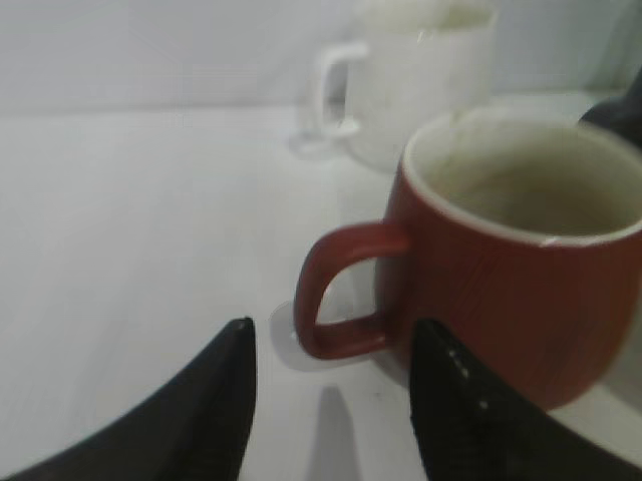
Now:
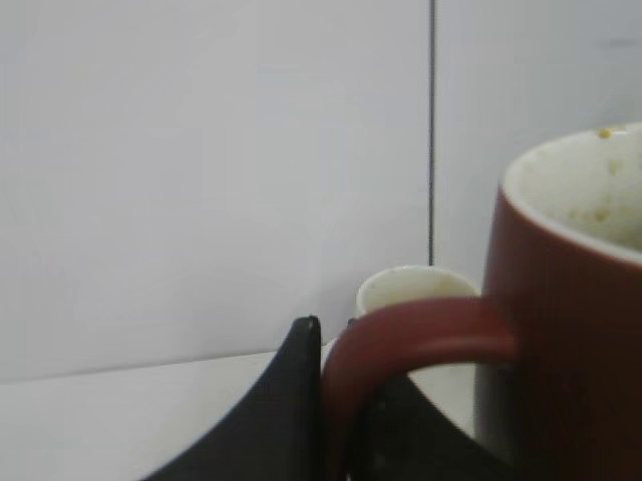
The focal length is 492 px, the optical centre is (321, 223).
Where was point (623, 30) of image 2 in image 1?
out of view
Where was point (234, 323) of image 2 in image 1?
[216, 64]
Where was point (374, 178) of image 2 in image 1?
out of view
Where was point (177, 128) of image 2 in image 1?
out of view
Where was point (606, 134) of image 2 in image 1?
moved
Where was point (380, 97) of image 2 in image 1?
out of view
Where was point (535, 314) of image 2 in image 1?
on the gripper
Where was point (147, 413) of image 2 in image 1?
[119, 144]
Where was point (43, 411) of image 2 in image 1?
[3, 139]
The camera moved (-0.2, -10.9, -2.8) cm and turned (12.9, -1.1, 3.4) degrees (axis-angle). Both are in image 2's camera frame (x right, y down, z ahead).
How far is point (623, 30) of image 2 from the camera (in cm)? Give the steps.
Match in image 1: out of view, so can't triangulate
Depth: about 33.2 cm
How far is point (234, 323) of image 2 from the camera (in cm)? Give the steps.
Match in image 1: (216, 64)
Lens distortion: small
Without the rotation = (216, 64) rotated by (-12.9, 1.1, -3.4) degrees = (225, 186)
Parallax in y = 186 - 323 = -137 px
Pixels from centre = 186 - 223 = -37 px
Depth = (focal length * move down - pixels from centre * move ahead) / parallax = (492 * (-10.9) - (-37) * (-2.8)) / (-137) = (-5362.8 - 103.6) / (-137) = -5466.4 / (-137) = 39.9 cm
